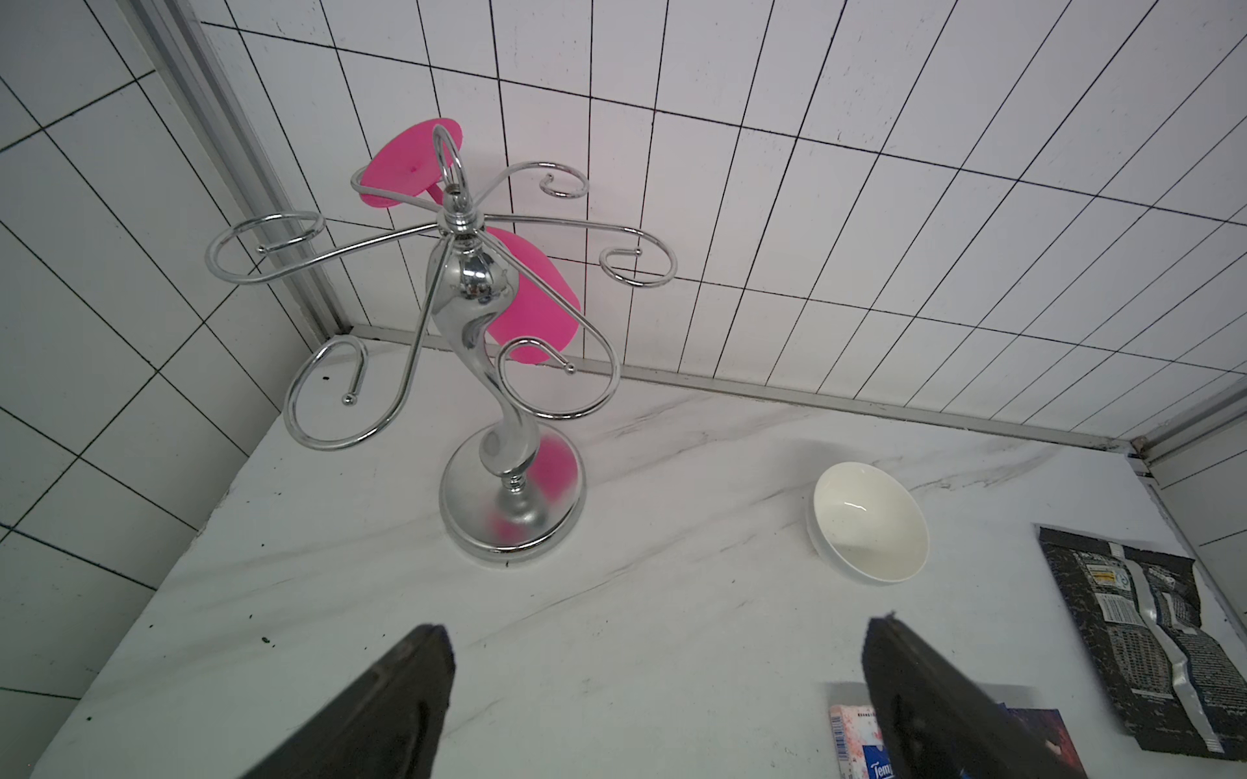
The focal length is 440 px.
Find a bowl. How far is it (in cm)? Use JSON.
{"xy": [868, 523], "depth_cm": 48.5}
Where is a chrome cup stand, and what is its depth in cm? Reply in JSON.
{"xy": [513, 480], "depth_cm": 43.1}
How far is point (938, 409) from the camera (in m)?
0.65
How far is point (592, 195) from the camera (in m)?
0.44
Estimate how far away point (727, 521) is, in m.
0.48
